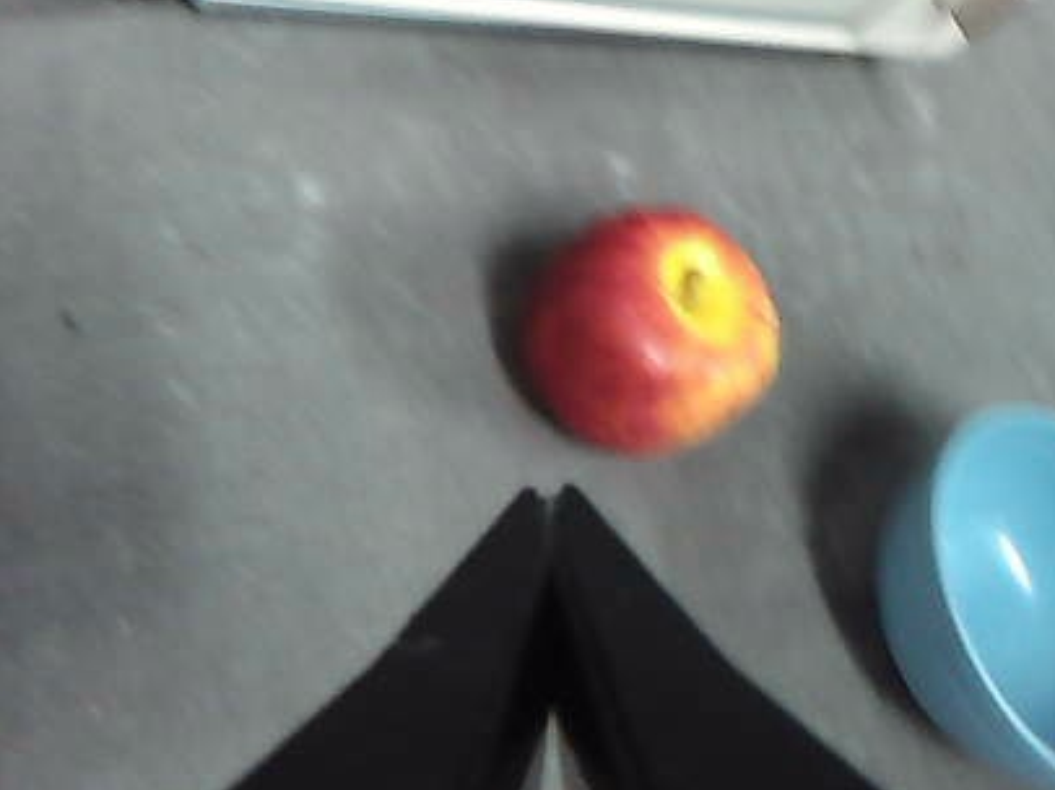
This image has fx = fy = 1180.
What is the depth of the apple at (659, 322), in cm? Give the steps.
Actual size ≈ 7.8 cm
Edges: (544, 406), (750, 256)
Size in pixels = sqrt((750 - 544)^2 + (406 - 256)^2) = 255 px
Depth = focal length * actual size / size in pixels = 1180 * 7.8 / 255 = 36.1 cm
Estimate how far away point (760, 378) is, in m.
0.354
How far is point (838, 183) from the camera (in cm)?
50.2
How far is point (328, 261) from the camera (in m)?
0.363
